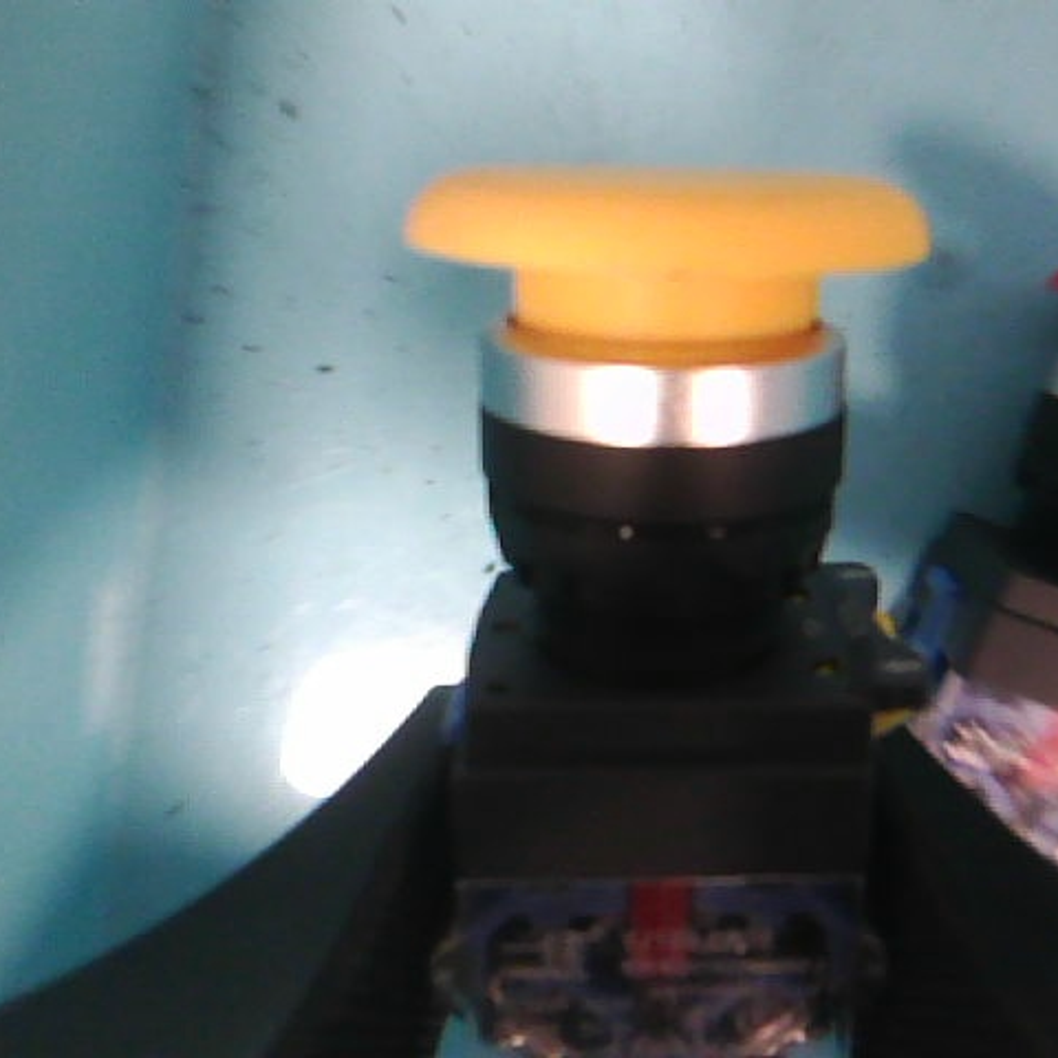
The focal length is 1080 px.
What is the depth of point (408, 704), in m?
0.172
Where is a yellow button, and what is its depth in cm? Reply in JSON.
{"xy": [624, 254], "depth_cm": 7.6}
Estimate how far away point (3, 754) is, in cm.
14.4
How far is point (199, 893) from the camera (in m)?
0.176
